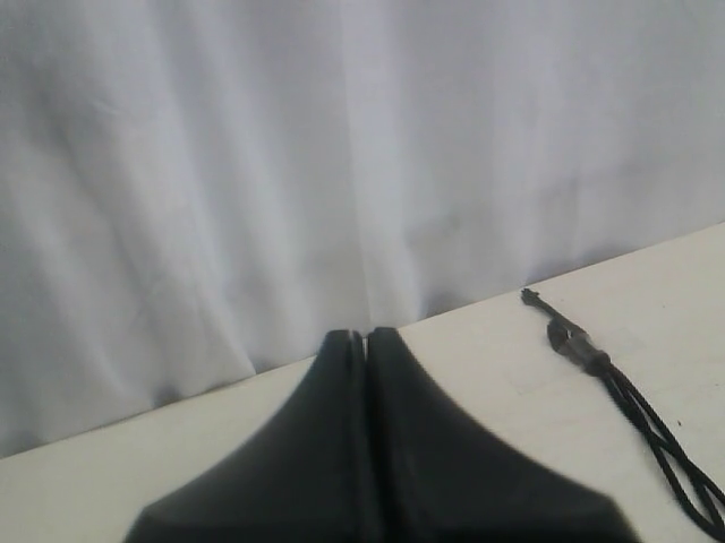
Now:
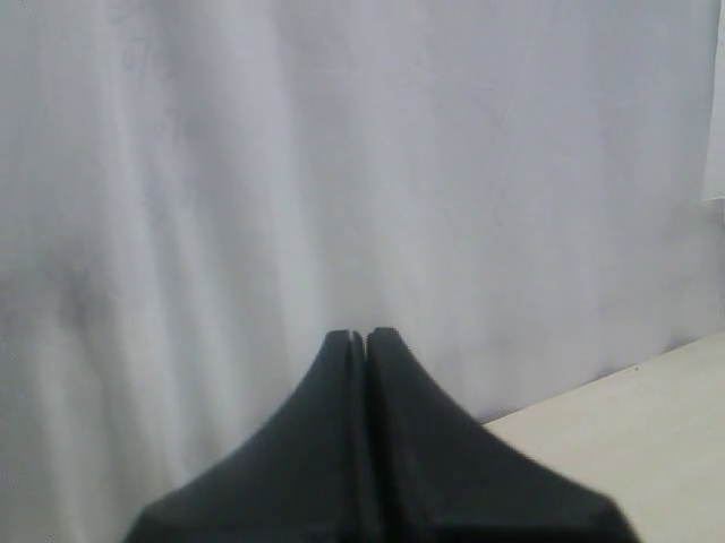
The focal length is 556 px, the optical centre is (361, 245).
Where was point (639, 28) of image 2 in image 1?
out of view
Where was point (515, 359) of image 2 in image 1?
[640, 196]
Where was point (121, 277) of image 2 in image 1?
[104, 84]
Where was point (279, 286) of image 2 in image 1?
[335, 99]
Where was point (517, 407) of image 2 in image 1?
[626, 253]
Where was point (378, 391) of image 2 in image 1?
on the gripper
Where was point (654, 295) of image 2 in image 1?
out of view
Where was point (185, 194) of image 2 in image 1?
out of view
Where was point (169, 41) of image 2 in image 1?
out of view
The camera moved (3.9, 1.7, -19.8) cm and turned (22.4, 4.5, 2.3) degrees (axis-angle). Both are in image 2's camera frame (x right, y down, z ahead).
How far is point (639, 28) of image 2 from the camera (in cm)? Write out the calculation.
In image 1: out of view, so can't triangulate
Depth ≈ 80.6 cm
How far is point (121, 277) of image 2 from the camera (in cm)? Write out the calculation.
In image 1: (104, 84)
Lens distortion: small
Without the rotation = (104, 84) rotated by (-22.4, -4.5, -2.3) degrees = (56, 315)
Shift in x = 56 − 121 = -65 px
Pixels from centre = 56 − 361 = -305 px
Depth = (focal length × move right − pixels from centre × move ahead) / shift = (556 × 3.9 − (-305) × (-19.8)) / (-65) = (2168.4 − 6039) / (-65) = -3870.6 / (-65) = 59.5 cm
